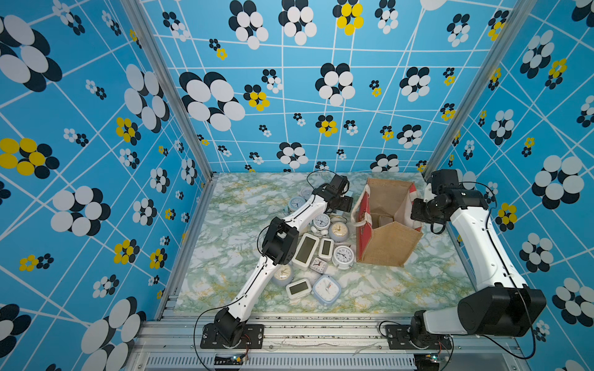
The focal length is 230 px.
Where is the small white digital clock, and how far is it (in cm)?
(325, 249), 92.5 cm
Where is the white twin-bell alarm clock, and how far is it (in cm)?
(342, 257), 89.4 cm
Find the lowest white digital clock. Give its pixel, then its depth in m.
(301, 288), 0.830 m
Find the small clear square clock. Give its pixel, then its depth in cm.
(319, 265), 88.8 cm
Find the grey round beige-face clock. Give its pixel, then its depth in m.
(339, 229), 0.967 m
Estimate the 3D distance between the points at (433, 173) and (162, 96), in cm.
99.1
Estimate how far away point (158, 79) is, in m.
0.842
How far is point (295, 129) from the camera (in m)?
1.062
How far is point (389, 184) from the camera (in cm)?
90.5
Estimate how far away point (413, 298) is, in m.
0.829
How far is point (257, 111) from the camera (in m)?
0.996
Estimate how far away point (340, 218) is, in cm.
100.6
